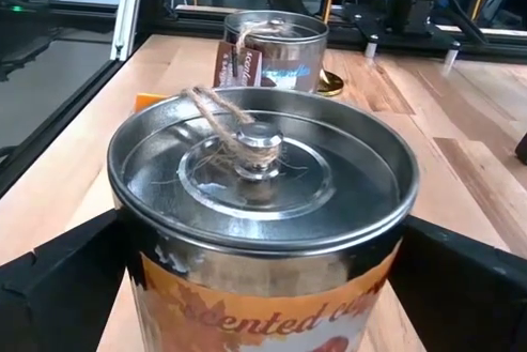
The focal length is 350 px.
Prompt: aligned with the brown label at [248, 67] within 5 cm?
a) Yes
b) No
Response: a)

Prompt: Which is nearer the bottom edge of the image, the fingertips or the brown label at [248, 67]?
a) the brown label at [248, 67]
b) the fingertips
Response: b)

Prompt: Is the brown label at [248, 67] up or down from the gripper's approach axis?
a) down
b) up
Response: b)

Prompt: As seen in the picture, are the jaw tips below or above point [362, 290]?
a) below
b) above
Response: b)

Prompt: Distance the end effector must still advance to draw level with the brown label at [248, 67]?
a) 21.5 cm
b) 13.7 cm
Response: b)

